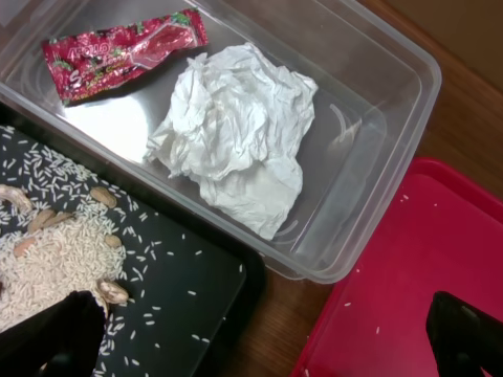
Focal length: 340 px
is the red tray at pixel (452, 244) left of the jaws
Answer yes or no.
No
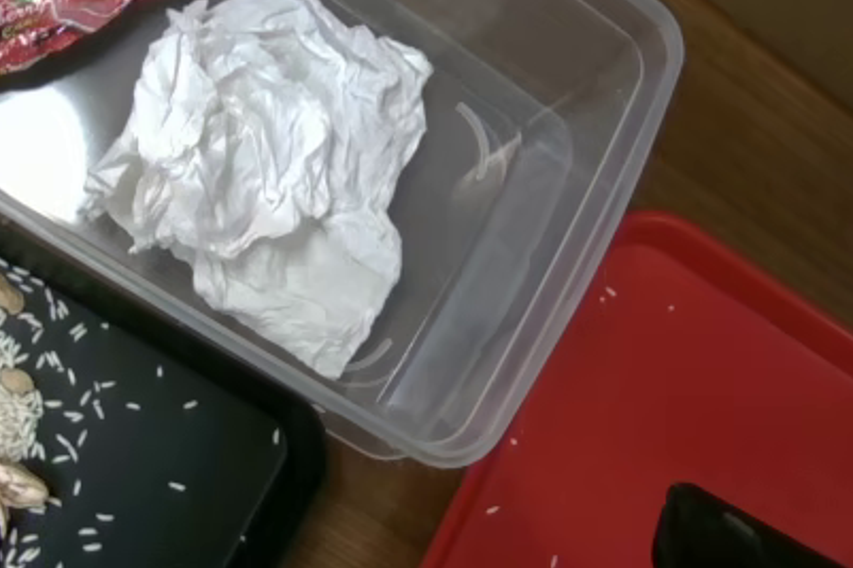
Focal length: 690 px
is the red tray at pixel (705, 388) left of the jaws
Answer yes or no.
No
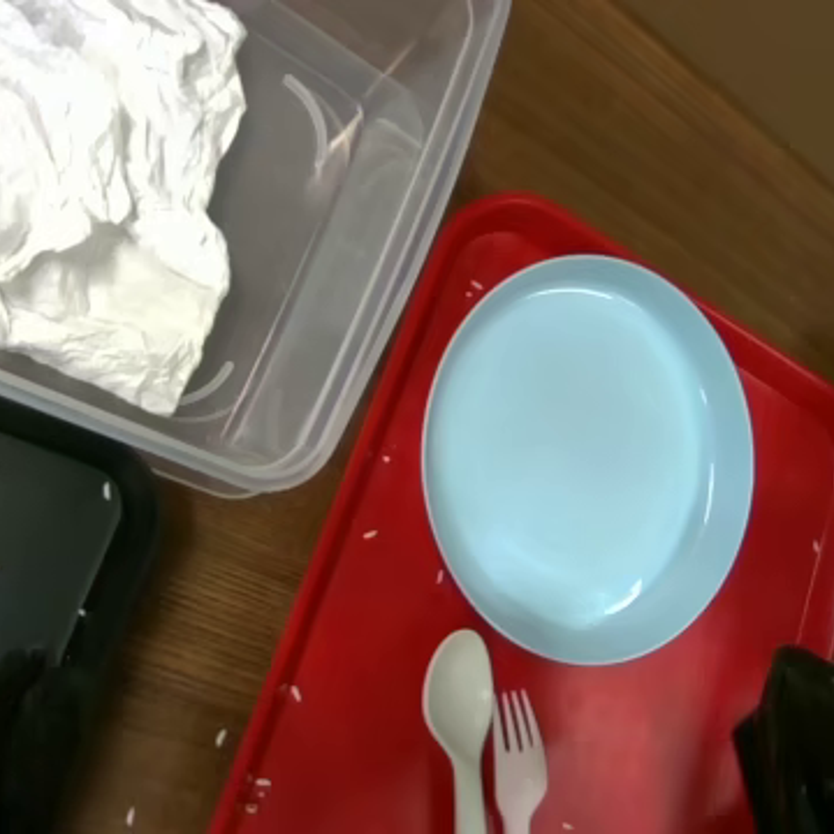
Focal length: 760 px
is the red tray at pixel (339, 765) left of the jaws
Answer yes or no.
Yes
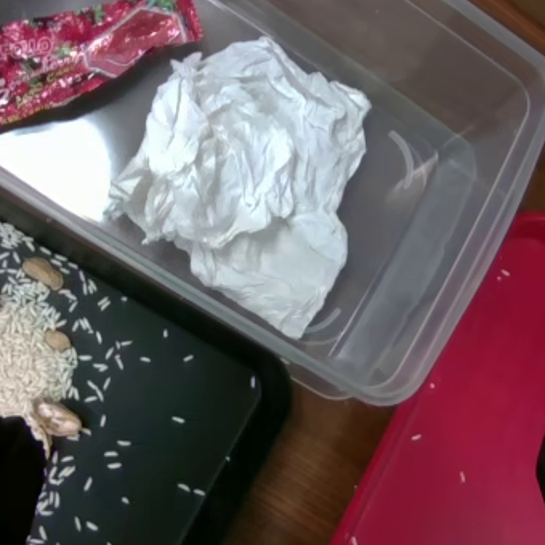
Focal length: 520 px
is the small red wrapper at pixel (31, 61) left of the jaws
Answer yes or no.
Yes
